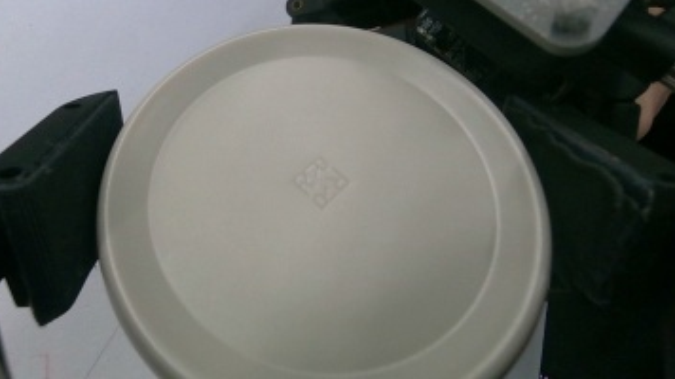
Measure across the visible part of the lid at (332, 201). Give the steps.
Real size ≈ 7.6 cm
Endpoints: (101, 201), (543, 201)
Size in the image = 543 - 101 = 442 px
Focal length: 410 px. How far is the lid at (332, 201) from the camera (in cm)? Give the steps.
Distance = focal length × real size / size in the image = 410 × 7.6 / 442 = 7.0 cm
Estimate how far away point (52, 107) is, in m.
0.285
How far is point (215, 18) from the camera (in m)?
0.333
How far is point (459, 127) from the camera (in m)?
0.078
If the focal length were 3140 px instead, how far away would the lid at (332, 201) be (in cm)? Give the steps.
Distance = focal length × real size / size in the image = 3140 × 7.6 / 442 = 54.0 cm
